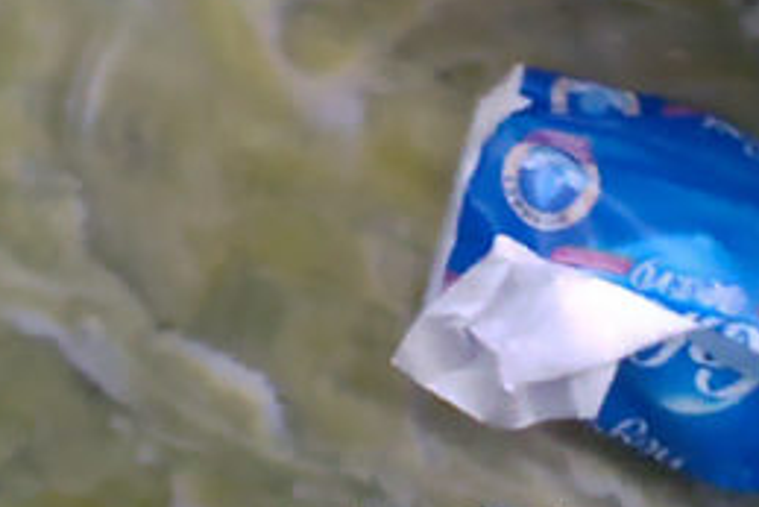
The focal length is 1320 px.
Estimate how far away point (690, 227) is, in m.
0.403
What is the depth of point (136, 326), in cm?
49.1
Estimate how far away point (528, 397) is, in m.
0.415
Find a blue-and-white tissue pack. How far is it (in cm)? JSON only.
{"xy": [684, 288], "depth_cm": 40.2}
